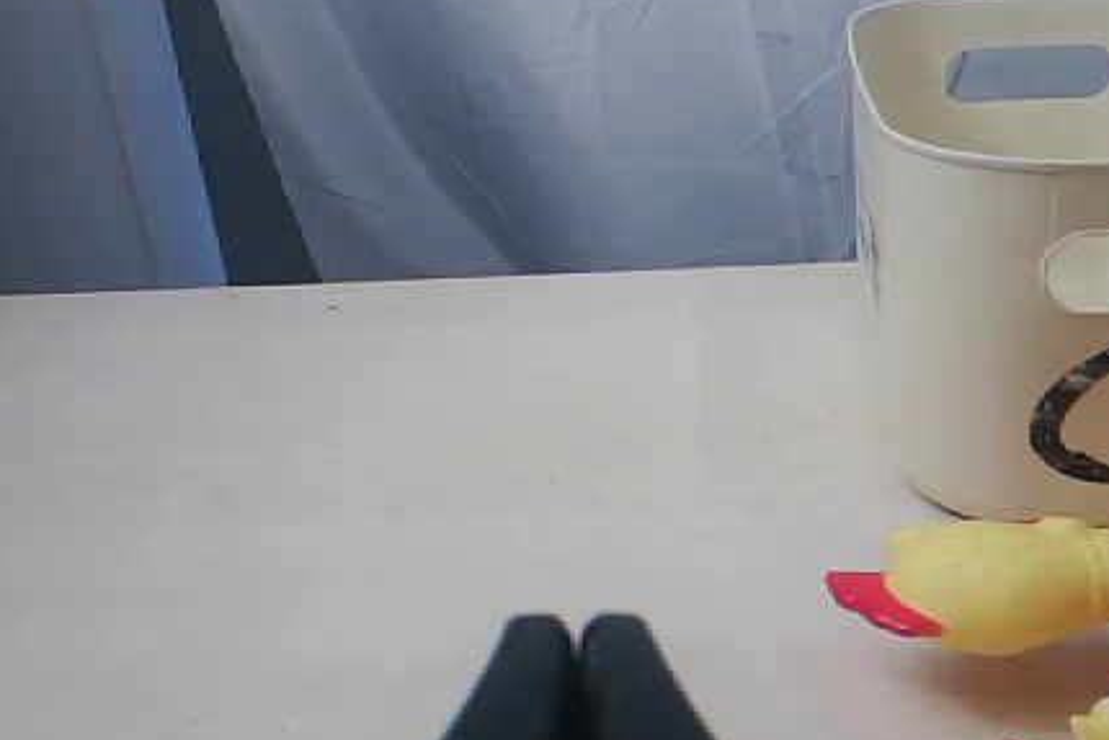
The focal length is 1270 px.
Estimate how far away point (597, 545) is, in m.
0.482
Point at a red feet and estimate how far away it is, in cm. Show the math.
Pixel: (860, 591)
Endpoints: (833, 573), (941, 634)
Apparent span = √((941 − 833)² + (634 − 573)²) = 124 px
Physical span ≈ 3.9 cm
Depth = focal length × physical span ÷ apparent span = 1270 × 3.9 ÷ 124 = 39.9 cm
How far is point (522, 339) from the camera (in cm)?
64.3
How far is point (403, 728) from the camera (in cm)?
40.3
